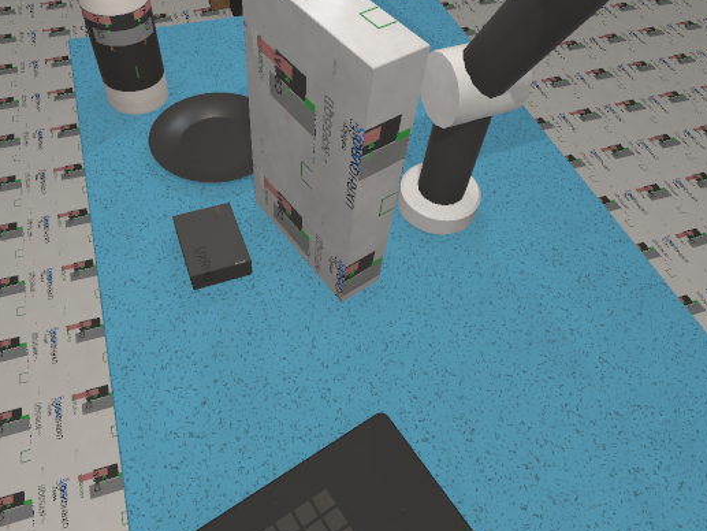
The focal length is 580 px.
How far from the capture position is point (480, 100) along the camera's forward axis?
0.584 meters

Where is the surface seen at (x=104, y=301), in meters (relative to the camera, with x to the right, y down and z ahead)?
(-0.281, 0.041, 0.643)

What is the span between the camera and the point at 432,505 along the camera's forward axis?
1.770 ft

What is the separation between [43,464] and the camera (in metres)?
1.390

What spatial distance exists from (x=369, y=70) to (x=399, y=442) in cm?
34.8

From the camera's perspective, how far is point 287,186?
641 millimetres

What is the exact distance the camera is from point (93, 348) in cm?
157.9

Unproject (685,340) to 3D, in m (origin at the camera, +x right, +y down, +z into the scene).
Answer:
(0.377, 0.084, 0.686)

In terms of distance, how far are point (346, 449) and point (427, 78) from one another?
1.266 feet

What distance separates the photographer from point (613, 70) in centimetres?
255.6

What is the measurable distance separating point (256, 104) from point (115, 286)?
263 mm

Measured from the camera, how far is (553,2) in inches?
17.60

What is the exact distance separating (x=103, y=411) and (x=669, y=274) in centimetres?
174.5

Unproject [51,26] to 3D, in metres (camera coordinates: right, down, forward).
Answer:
(-1.301, -1.028, 2.421)

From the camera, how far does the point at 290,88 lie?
0.530 m

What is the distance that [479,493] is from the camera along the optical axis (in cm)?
56.2

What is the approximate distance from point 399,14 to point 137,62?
0.494 m
